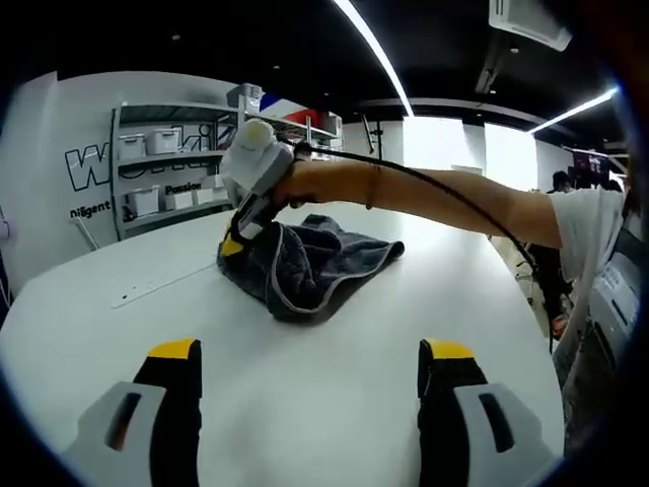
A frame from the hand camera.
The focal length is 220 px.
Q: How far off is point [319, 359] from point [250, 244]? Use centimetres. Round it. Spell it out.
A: Twenty centimetres.
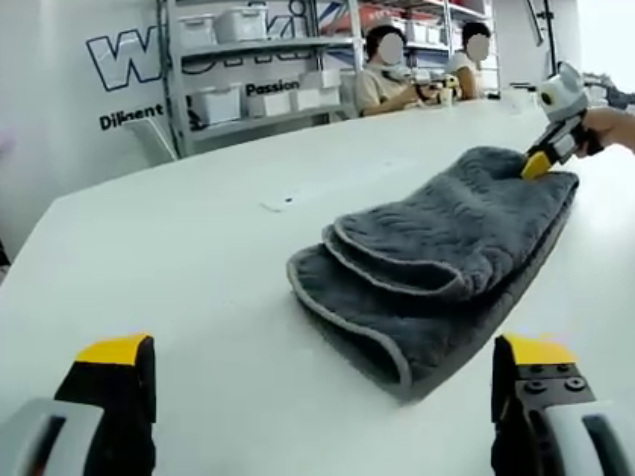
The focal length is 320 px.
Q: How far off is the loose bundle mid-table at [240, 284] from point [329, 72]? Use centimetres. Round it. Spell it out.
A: Two hundred fifty-four centimetres.
